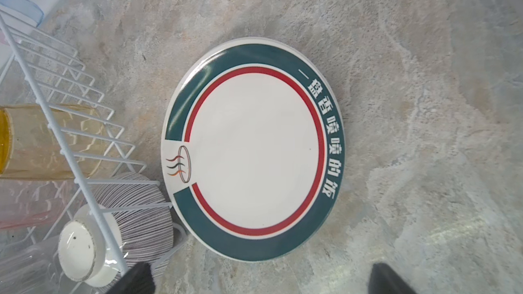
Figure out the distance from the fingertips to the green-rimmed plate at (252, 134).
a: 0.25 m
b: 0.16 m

b: 0.16 m

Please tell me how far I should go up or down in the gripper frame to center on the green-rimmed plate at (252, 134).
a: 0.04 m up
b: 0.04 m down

b: 0.04 m down

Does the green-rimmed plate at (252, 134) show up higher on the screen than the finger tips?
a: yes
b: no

a: yes

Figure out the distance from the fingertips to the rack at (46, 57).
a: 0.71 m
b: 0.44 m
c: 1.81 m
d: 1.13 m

b: 0.44 m

